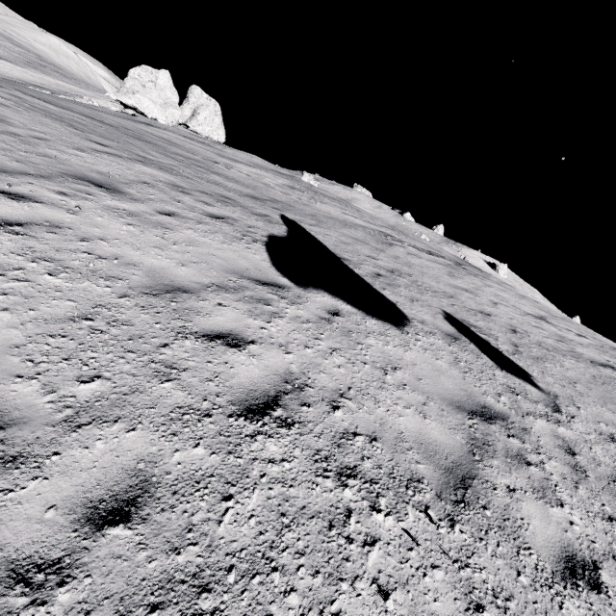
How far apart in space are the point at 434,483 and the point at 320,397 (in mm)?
1400

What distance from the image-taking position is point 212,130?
155 feet

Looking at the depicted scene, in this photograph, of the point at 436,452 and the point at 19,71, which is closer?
the point at 436,452

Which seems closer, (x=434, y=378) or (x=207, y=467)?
(x=207, y=467)

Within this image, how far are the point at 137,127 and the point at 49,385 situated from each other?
17.6 metres

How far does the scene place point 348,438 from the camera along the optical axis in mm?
3129

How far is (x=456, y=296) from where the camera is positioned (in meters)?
10.7

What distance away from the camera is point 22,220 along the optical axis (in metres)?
4.16

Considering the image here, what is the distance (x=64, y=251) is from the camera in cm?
394

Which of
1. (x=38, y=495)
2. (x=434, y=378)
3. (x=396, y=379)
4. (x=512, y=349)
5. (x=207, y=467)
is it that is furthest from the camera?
(x=512, y=349)

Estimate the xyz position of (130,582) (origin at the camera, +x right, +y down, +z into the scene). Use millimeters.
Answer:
(-950, 1470, 1647)

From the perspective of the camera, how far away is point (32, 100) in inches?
417

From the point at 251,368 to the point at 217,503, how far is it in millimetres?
1484

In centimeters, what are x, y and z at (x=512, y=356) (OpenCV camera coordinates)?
(492, 117, 740)

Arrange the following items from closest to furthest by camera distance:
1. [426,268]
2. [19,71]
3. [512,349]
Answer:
1. [512,349]
2. [426,268]
3. [19,71]

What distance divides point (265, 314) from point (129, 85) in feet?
143

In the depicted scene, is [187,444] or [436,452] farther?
[436,452]

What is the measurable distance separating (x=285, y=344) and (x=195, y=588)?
8.67 feet

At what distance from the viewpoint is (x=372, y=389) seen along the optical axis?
4.01 meters

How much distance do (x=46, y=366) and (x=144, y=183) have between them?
656cm

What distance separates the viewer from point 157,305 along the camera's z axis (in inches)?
147

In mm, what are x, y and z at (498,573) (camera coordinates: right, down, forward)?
(1549, 2161, 2510)

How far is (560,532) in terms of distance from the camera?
10.3 ft
